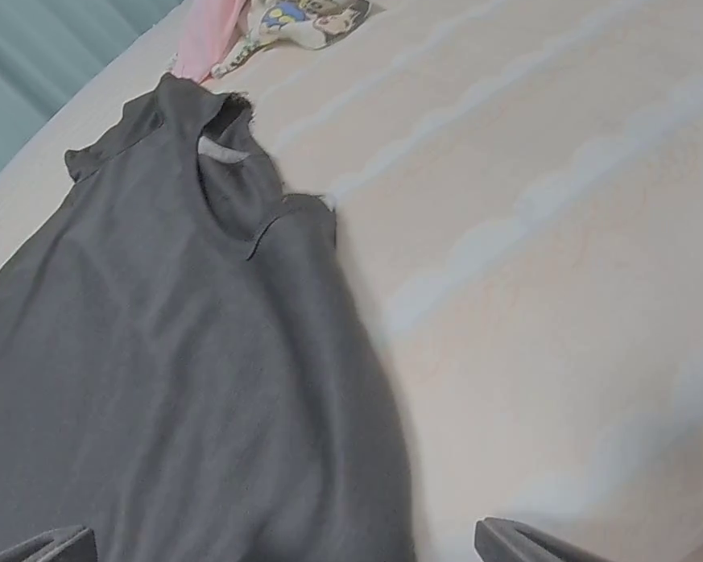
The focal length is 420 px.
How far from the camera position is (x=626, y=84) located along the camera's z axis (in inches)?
6.40

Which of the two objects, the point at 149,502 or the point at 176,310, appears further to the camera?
the point at 176,310

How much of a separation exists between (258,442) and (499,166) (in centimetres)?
13.9

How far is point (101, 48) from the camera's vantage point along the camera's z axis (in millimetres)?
1298

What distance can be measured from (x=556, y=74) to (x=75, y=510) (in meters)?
0.301

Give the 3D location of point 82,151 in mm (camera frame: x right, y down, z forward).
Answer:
(-308, -160, 419)

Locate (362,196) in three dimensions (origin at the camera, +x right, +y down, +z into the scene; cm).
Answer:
(0.6, -3.8, 19.0)

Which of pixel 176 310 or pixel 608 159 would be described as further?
pixel 176 310

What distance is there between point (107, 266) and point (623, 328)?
0.921 feet

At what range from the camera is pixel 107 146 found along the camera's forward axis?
0.400 meters

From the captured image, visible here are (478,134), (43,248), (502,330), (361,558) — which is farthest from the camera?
(43,248)

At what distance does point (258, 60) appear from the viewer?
364 millimetres

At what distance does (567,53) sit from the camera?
190 mm

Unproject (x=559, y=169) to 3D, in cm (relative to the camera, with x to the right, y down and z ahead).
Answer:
(7.9, -4.2, 15.2)

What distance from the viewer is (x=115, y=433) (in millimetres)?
161

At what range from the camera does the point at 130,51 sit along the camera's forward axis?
3.098 feet

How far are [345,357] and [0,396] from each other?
28.6cm

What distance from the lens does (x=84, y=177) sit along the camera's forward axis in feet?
1.273

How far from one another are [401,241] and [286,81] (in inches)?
8.24

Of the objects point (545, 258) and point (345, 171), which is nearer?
point (545, 258)

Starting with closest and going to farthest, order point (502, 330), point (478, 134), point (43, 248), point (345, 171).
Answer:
point (502, 330) → point (478, 134) → point (345, 171) → point (43, 248)

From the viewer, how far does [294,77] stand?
1.000ft

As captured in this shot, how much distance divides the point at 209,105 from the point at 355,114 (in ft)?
0.438
